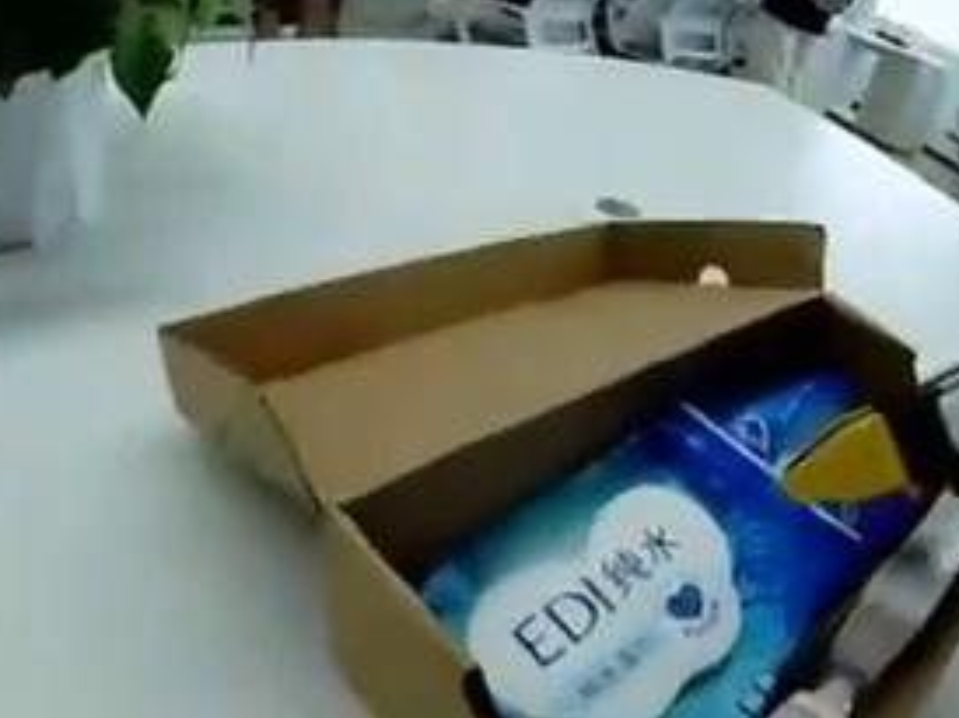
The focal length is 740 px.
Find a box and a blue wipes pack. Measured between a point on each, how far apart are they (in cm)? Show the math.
Box: pixel (432, 390), depth ≈ 29.1 cm
Blue wipes pack: pixel (631, 614), depth ≈ 25.9 cm
Gap across the image ≈ 11.2 cm
Depth gap = 29.1 - 25.9 = 3.2 cm
Distance = √(gap across the image² + depth gap²) = √(11.2² + 3.2²) = 11.6 cm
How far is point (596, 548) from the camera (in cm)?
27.3
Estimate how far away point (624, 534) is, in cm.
27.8
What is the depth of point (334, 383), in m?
0.32
